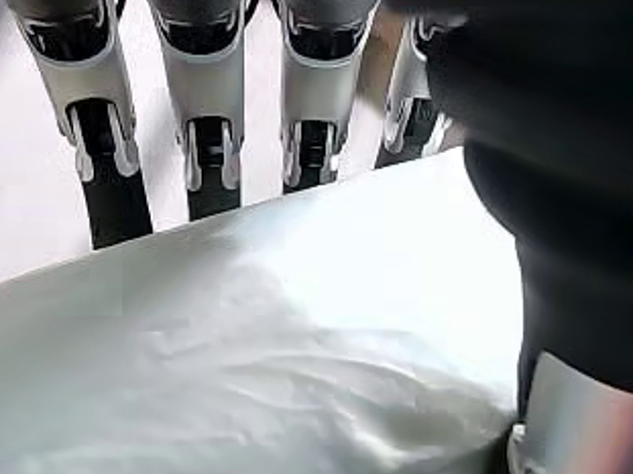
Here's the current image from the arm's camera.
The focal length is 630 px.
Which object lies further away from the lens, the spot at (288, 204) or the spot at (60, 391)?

The spot at (288, 204)

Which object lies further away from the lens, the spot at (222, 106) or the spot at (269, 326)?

The spot at (222, 106)

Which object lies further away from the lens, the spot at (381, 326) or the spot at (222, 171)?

The spot at (222, 171)

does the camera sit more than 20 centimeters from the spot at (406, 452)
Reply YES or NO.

NO

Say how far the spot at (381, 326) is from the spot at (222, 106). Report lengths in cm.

6.5 centimeters

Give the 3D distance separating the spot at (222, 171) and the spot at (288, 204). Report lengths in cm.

3.7 centimeters

